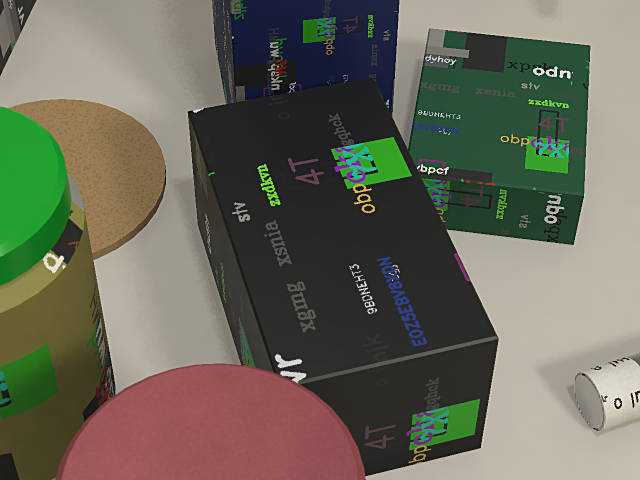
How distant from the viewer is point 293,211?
17.62 inches

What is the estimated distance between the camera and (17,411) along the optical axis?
40.9cm

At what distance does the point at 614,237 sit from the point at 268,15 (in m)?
0.16

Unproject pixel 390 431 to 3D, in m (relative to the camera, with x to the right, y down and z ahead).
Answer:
(0.023, 0.062, 0.433)

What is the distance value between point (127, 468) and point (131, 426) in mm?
12

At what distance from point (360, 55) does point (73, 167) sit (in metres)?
0.13

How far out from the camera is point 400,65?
59.3 cm

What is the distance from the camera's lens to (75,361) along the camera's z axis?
0.41 m

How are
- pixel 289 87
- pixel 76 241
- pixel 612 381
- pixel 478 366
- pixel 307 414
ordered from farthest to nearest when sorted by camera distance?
pixel 289 87 → pixel 612 381 → pixel 478 366 → pixel 76 241 → pixel 307 414

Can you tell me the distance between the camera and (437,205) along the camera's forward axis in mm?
516

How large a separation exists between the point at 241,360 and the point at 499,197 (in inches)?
4.59

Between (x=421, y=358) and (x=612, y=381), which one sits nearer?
(x=421, y=358)

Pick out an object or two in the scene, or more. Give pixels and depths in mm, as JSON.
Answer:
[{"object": "box", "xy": [503, 133], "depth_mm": 522}]

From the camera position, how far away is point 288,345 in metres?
0.41

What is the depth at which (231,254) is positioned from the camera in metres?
0.44

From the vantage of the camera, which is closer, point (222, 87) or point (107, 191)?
point (107, 191)

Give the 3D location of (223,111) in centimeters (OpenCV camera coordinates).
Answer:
(-3.5, -4.6, 48.1)

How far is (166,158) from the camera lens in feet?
1.81
